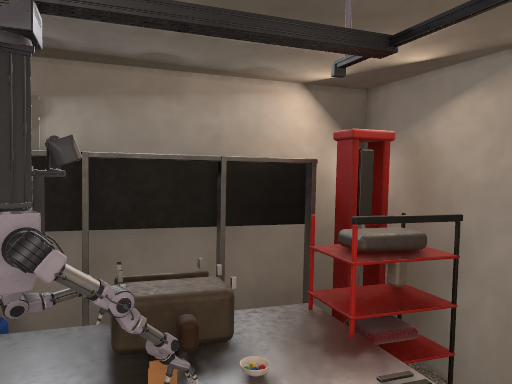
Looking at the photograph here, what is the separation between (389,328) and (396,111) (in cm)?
243.0

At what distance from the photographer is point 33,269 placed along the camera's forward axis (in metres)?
1.199

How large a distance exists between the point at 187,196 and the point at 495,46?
113.22 inches

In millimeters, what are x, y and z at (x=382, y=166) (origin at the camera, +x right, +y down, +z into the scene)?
(1231, -248, 4059)

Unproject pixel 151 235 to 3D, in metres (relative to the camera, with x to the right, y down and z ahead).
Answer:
(-1.051, 0.437, 4.194)

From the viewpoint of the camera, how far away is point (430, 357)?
2886 mm

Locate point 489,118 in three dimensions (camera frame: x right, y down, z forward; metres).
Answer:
(1.894, -0.596, 3.384)

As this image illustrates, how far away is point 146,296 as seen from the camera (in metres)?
2.365

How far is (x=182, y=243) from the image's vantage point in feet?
14.134

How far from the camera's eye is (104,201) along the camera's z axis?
12.451 ft

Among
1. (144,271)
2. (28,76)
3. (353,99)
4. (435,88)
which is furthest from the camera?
(353,99)

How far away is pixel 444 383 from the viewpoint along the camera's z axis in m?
3.740

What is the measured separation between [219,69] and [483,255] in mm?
2894

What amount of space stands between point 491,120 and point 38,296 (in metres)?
3.400

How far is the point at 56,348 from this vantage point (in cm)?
242.4

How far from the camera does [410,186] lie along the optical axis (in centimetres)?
425.1

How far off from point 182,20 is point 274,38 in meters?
0.372

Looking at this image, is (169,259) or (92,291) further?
(169,259)

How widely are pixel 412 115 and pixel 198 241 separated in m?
2.543

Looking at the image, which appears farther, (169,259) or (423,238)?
(169,259)

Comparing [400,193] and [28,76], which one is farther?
[400,193]

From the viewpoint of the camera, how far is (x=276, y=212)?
4391mm

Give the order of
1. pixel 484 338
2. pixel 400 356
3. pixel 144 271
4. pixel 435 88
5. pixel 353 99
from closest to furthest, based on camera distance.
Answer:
pixel 400 356, pixel 484 338, pixel 435 88, pixel 144 271, pixel 353 99
